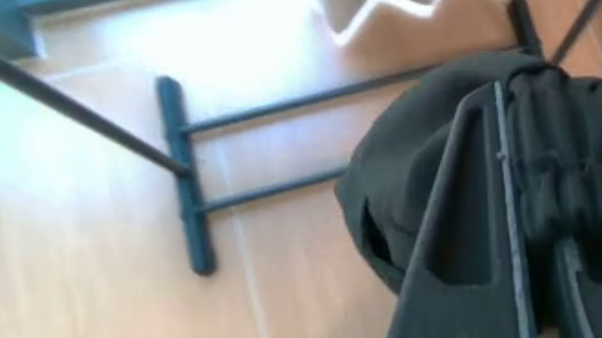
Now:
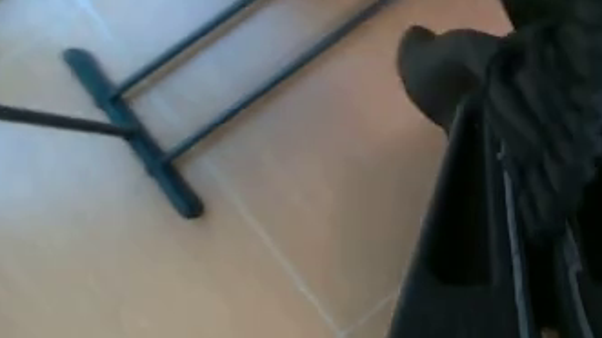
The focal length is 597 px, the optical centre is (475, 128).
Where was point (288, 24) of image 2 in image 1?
[366, 127]
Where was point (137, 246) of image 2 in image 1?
[137, 281]
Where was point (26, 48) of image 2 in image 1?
[128, 62]
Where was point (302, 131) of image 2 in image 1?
[339, 230]
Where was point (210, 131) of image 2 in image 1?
[254, 197]
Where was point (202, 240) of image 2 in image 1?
[202, 302]
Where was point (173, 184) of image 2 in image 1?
[199, 235]
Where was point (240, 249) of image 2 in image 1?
[232, 323]
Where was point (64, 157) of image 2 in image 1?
[112, 170]
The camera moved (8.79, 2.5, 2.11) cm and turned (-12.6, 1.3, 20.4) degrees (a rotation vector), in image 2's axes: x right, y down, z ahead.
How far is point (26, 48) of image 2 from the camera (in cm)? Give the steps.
In image 1: (128, 62)
Lens distortion: too large to triangulate
Depth ≈ 114.1 cm
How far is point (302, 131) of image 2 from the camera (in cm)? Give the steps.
In image 1: (339, 230)
Lens distortion: small
Corrected for the turn = (339, 230) rotated by (12.6, -1.3, -20.4) degrees = (348, 143)
Disparity in x = 348 − 302 = 46 px
Pixels from centre = 348 − 475 = -127 px
Depth = (focal length × move right − pixels from centre × move ahead) ÷ disparity = (597 × 8.79 − (-127) × 2.11) ÷ 46 = (5247.63 − (-267.97)) ÷ 46 = 5515.6 ÷ 46 = 119.9 cm
